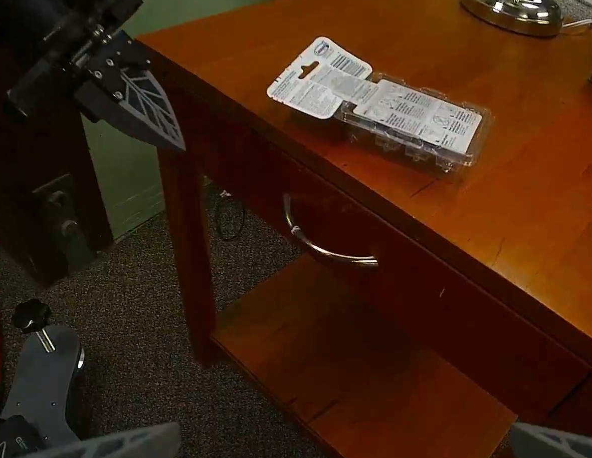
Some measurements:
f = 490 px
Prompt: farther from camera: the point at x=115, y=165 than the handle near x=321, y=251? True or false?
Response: True

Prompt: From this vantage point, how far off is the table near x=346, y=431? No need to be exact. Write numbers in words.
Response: Seventy-three centimetres

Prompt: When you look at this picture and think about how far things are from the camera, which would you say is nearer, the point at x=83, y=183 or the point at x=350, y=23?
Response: The point at x=350, y=23

